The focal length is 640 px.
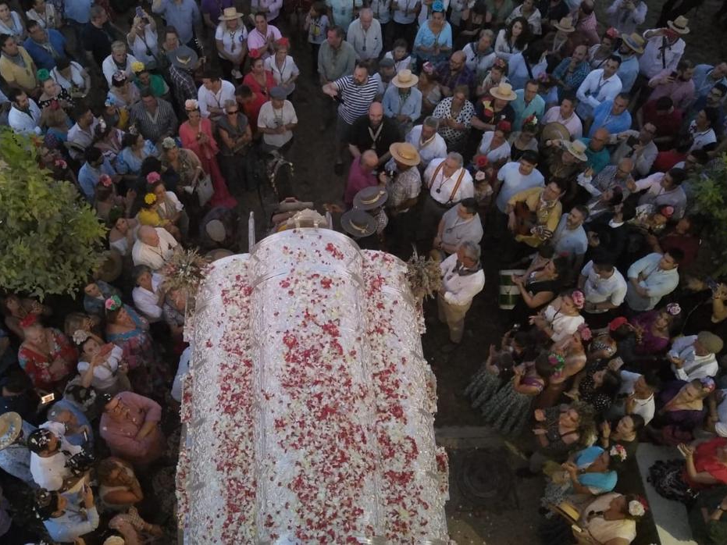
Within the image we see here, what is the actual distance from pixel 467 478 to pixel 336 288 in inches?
153

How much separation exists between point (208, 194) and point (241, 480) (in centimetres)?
536

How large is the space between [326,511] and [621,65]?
30.5 feet

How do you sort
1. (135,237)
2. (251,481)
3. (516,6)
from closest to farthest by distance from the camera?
(251,481)
(135,237)
(516,6)

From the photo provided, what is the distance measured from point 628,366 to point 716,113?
460 centimetres

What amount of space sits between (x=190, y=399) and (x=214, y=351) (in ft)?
2.26

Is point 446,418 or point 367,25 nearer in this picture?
point 446,418

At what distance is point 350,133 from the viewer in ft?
34.9

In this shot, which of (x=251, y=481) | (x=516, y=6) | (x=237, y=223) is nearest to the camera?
(x=251, y=481)

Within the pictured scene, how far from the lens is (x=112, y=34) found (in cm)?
1171

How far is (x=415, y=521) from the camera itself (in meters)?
5.85

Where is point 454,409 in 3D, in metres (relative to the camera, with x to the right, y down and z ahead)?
(1.31, 1.99, 9.45)

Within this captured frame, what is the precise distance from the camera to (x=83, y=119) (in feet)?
30.6

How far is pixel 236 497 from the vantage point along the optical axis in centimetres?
580

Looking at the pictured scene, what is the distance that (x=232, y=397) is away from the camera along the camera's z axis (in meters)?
6.33

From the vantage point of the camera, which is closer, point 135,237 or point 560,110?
point 135,237

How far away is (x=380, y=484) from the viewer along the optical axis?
228 inches

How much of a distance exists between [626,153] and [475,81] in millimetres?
2759

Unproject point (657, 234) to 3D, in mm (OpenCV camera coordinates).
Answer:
(4177, -539, 9446)

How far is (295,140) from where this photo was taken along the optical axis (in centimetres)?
1216

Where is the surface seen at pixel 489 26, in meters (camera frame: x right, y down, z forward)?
(2.43, -4.79, 12.68)

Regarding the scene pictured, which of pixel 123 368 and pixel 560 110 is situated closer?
pixel 123 368

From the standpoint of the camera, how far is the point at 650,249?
931 cm
